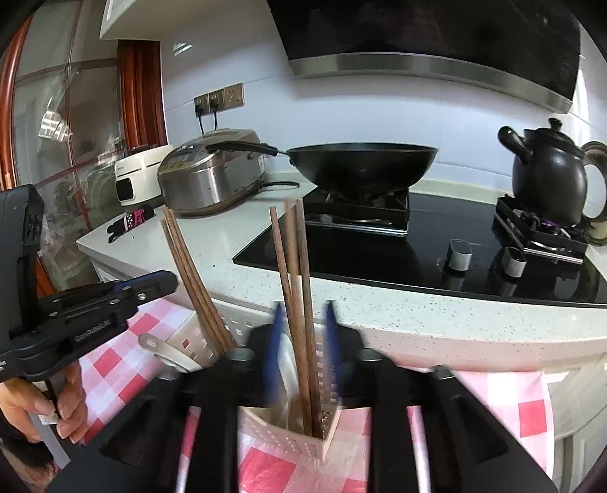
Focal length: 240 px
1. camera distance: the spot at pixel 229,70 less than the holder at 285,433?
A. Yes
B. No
B
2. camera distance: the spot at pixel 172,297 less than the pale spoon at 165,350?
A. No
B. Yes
A
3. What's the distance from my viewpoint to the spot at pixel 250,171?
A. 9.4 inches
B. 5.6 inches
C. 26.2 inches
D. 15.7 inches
C
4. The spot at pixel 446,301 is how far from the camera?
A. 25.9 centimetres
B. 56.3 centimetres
A
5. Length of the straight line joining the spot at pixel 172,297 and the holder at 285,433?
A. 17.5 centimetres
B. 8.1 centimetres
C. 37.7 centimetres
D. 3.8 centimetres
C
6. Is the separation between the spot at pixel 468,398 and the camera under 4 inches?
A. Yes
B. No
A
